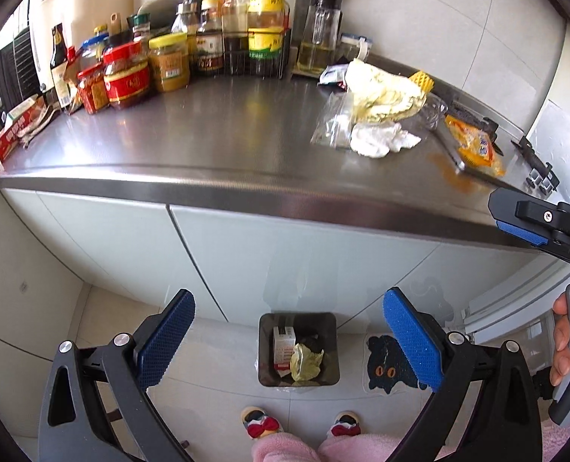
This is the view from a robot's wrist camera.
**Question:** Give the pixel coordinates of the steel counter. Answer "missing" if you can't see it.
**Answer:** 200,133

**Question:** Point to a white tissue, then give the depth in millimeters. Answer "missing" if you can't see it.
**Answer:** 381,139, 234 millimeters

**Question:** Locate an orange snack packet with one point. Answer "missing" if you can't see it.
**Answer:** 475,145

